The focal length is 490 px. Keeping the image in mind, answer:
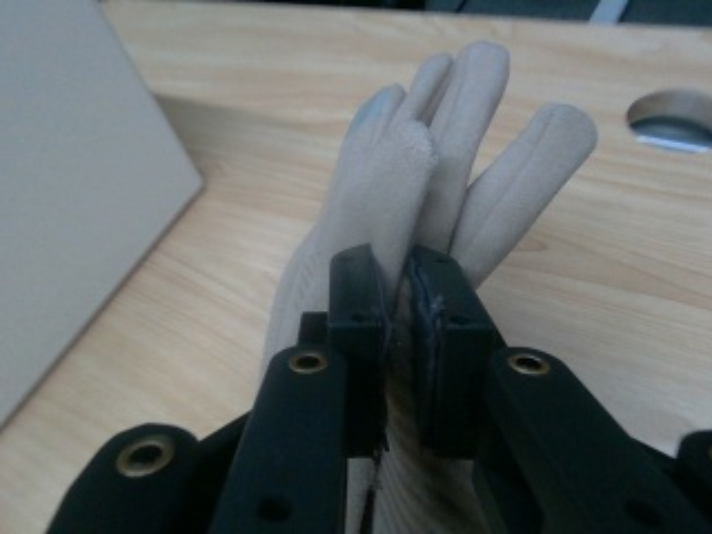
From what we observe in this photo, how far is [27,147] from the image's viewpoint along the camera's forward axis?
198 mm

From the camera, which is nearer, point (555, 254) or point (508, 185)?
point (508, 185)

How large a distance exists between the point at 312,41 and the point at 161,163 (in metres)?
0.176

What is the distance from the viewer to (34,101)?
0.638 ft

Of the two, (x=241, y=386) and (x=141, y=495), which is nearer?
(x=141, y=495)

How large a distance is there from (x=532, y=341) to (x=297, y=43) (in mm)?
292

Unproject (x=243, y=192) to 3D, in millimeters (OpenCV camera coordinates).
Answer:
(-66, -44, 284)

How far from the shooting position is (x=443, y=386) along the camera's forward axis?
7.5 centimetres

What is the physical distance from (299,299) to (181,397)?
0.120 metres

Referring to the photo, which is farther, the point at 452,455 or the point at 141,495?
the point at 452,455

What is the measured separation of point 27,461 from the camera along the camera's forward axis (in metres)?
0.208

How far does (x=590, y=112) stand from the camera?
27.1 cm

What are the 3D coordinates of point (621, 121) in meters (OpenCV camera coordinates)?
(0.143, -0.078, 0.263)

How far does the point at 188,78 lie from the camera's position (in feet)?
1.218

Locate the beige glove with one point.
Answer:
(428, 167)

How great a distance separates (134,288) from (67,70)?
0.110 metres

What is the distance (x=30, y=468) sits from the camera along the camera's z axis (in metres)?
0.206

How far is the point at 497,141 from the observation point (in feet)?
0.890
